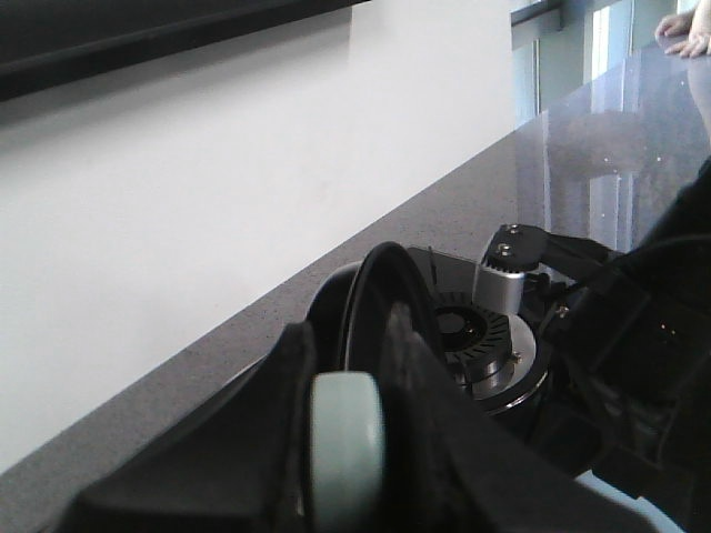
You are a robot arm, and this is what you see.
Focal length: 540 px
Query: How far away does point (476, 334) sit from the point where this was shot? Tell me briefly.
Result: Relative to the camera, point (476, 334) sits at a depth of 50.2 cm.
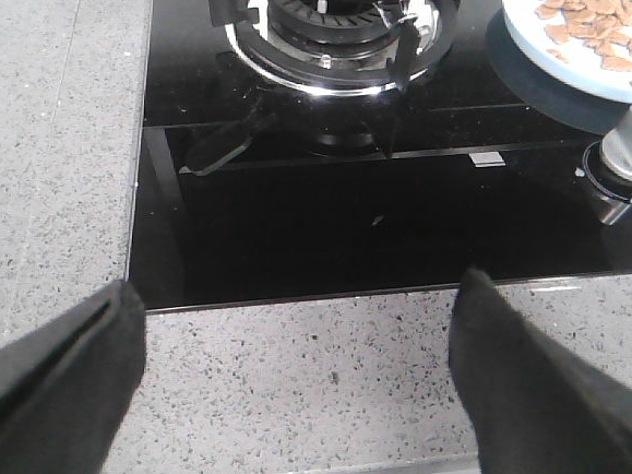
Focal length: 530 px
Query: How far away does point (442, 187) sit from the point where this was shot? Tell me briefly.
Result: Relative to the camera, point (442, 187) sits at a depth of 33.9 cm.
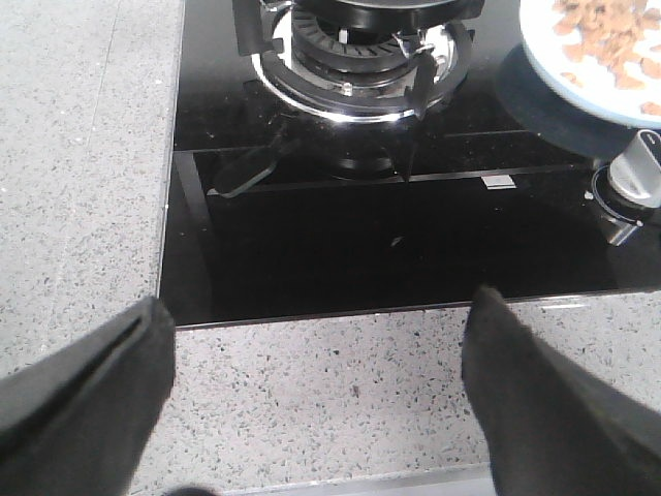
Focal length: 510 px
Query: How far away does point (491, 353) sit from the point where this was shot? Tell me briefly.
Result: Relative to the camera, point (491, 353) sits at a depth of 10.2 cm.
